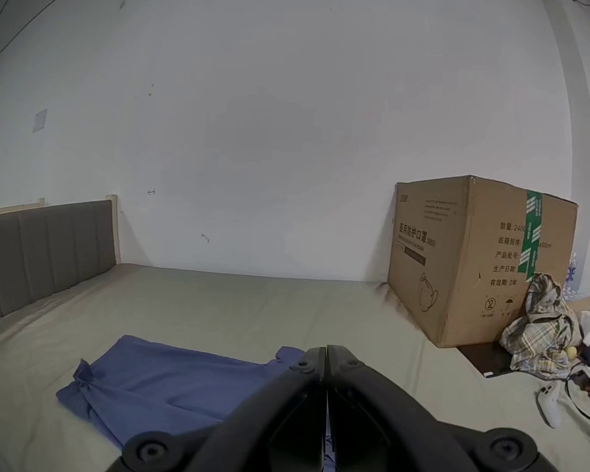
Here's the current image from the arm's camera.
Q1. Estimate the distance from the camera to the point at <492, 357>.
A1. about 50.3 centimeters

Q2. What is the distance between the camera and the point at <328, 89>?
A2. about 106.7 centimeters

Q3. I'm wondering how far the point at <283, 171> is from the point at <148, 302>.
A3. about 80.7 centimeters

